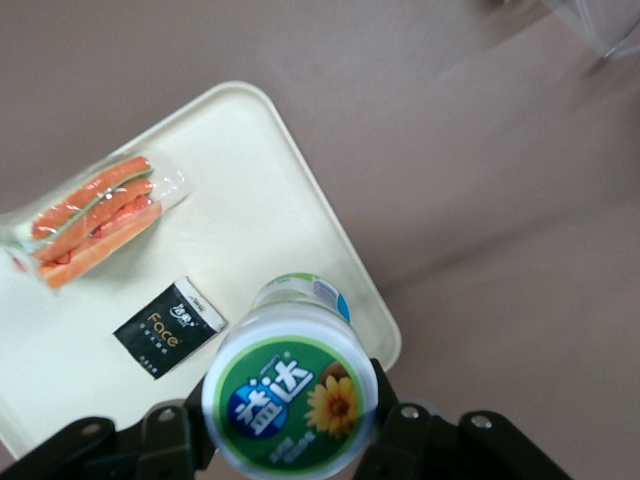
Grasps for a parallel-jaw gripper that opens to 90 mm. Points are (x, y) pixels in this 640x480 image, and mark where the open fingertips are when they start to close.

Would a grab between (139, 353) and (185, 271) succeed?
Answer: Yes

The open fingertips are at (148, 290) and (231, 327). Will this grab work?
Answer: No

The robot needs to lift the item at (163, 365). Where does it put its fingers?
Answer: [[151, 292], [201, 353]]

